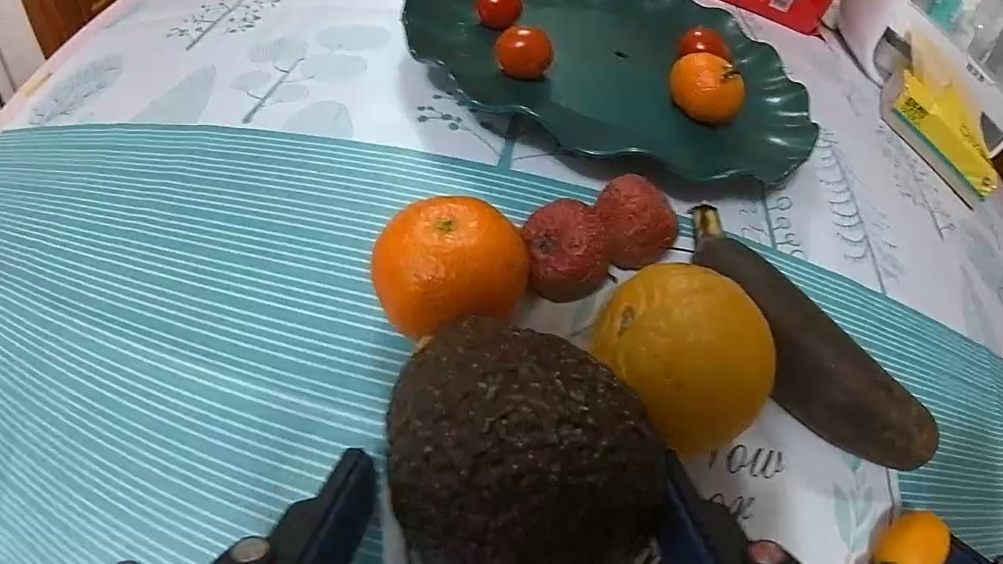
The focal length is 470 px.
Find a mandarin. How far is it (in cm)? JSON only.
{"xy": [447, 262], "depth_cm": 12.1}
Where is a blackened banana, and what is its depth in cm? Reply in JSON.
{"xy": [820, 370], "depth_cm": 12.9}
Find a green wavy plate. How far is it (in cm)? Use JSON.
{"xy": [604, 123], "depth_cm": 20.1}
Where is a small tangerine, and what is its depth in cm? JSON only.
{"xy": [706, 87], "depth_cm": 19.1}
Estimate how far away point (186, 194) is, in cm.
16.3
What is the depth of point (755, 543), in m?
0.073
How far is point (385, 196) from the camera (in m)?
0.172
